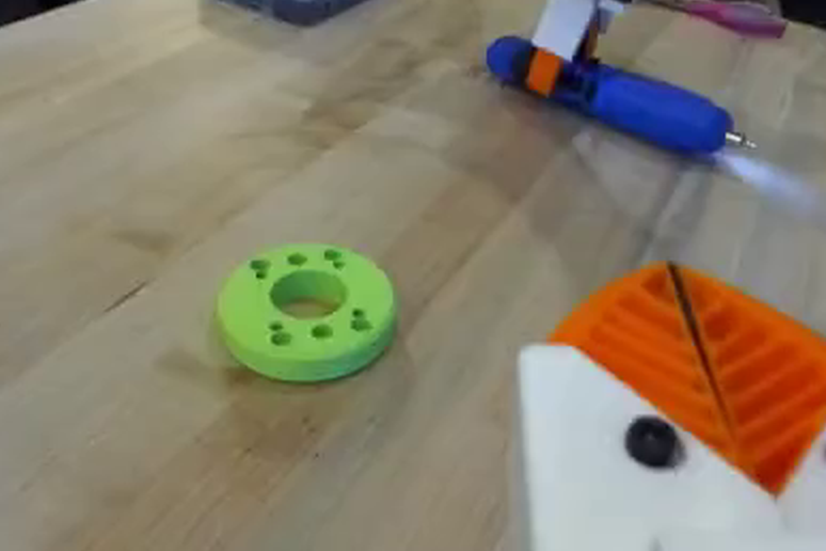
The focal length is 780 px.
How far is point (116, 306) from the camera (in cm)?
39.9
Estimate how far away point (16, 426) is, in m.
0.334
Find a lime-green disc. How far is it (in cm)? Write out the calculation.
Pixel: (308, 297)
Endpoints: (218, 312), (395, 312)
Apparent size = 395 - 218 = 177 px
Real size ≈ 8.6 cm
Distance from the camera = focal length · real size / apparent size = 780 · 8.6 / 177 = 37.9 cm
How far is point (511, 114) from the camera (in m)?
0.623
